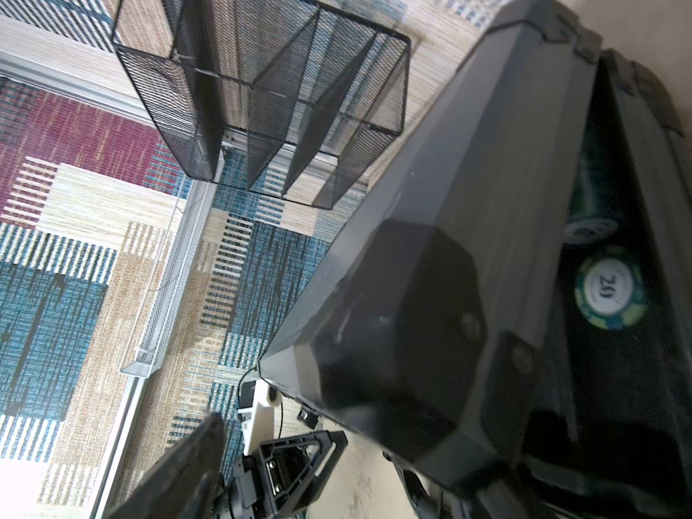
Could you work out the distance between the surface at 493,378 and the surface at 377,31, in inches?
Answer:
I get 15.7 inches.
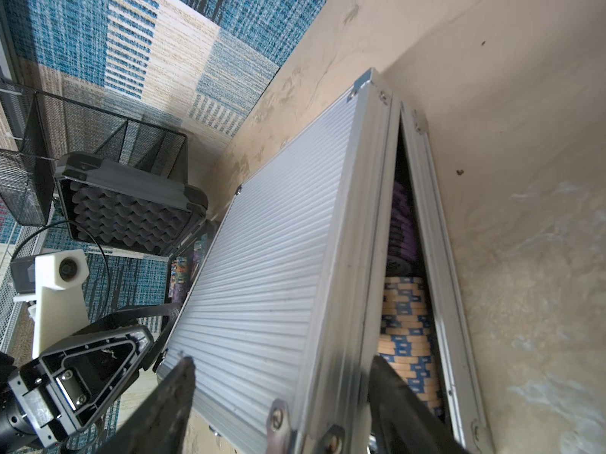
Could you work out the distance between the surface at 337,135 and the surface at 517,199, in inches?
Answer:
I get 4.5 inches.
